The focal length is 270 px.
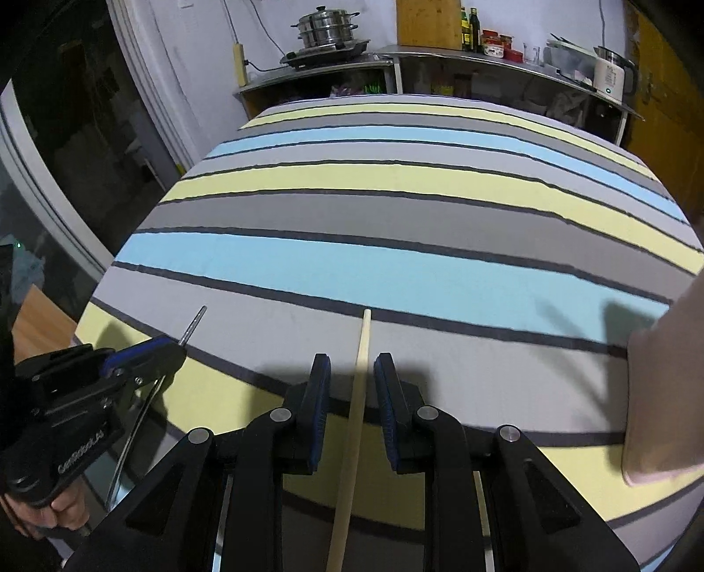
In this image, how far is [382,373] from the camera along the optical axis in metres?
0.102

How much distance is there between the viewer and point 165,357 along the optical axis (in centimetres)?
13.3

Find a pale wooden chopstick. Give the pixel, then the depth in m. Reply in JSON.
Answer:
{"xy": [363, 337], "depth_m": 0.135}

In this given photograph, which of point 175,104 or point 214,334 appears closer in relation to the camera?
point 214,334

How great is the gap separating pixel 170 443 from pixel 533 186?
32.7cm

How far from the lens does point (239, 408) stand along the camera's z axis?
0.124 m

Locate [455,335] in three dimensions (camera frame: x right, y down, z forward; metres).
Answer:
(0.053, 0.020, 0.126)

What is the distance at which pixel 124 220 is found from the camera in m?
1.819

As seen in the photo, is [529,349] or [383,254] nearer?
[529,349]

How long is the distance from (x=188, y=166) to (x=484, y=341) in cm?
135.6

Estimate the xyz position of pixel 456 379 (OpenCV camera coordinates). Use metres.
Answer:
(0.050, 0.039, 0.114)

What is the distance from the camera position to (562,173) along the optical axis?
19.0 cm

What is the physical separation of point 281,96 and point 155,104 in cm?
62.7

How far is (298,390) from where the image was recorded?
0.093m

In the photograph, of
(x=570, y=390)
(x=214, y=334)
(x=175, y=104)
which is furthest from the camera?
(x=175, y=104)

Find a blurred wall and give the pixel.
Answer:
(660,387)

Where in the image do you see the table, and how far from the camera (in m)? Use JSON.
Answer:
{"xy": [396, 210], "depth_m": 0.184}

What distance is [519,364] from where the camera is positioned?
0.363ft

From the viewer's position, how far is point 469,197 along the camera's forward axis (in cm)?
18.1

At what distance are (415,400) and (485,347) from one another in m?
0.056
